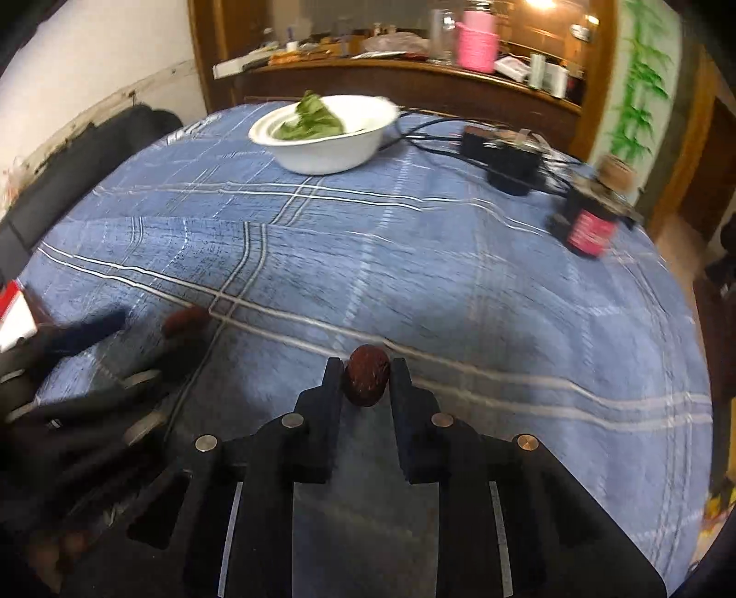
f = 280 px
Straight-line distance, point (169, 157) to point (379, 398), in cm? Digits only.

48.7

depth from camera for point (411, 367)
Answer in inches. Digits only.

5.3

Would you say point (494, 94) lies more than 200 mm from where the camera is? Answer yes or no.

yes

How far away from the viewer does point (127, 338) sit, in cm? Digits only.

14.3

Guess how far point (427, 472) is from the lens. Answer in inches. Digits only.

2.5

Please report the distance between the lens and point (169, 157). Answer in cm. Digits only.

34.2

